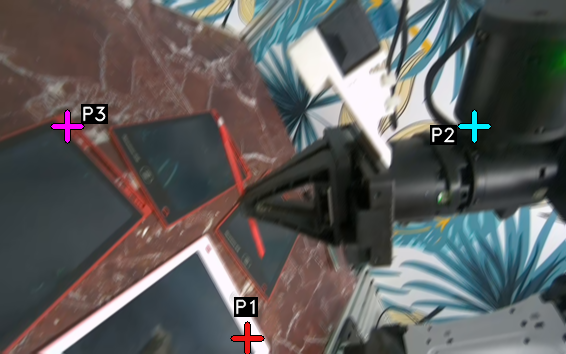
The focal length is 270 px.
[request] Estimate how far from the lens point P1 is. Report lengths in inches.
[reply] Approximately 14.6 inches
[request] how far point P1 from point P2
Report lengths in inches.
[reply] Approximately 14.0 inches
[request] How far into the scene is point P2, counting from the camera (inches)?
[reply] Approximately 6.7 inches
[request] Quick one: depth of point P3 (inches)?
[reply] Approximately 11.7 inches
